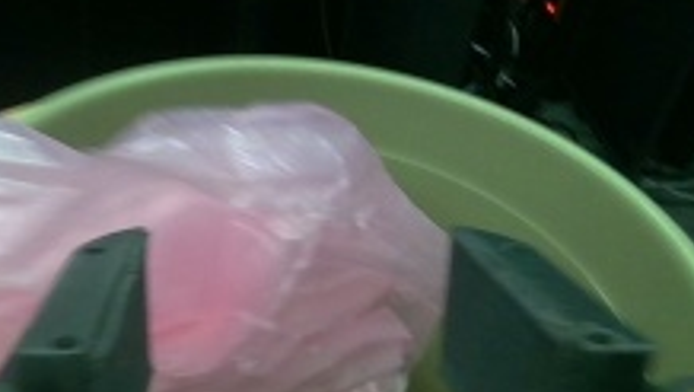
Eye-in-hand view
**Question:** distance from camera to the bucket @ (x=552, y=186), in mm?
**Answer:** 253 mm

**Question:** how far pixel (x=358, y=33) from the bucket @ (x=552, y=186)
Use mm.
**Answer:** 1433 mm

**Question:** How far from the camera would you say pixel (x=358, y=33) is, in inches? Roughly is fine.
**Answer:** 64 in

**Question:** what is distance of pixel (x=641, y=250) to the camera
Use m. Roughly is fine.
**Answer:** 0.22 m

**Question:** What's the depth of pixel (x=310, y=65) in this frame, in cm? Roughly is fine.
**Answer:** 27 cm

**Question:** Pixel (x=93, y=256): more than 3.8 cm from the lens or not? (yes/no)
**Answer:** Yes

